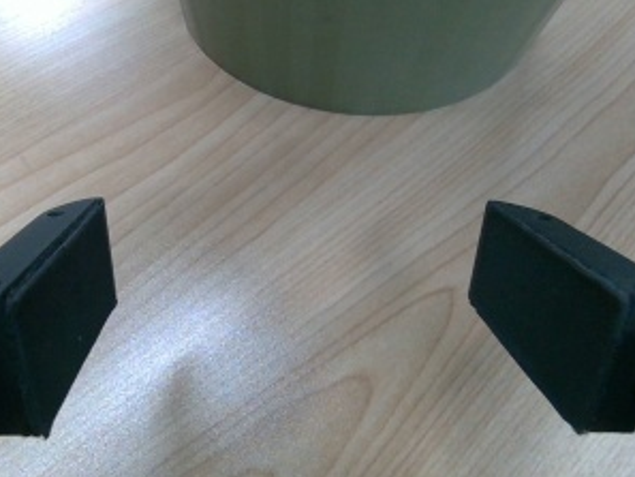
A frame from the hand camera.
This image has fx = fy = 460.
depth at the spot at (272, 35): 6.1 inches.
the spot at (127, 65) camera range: 7.3 inches.
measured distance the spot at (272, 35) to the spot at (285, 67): 0.5 inches.
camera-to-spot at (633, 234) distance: 6.5 inches.
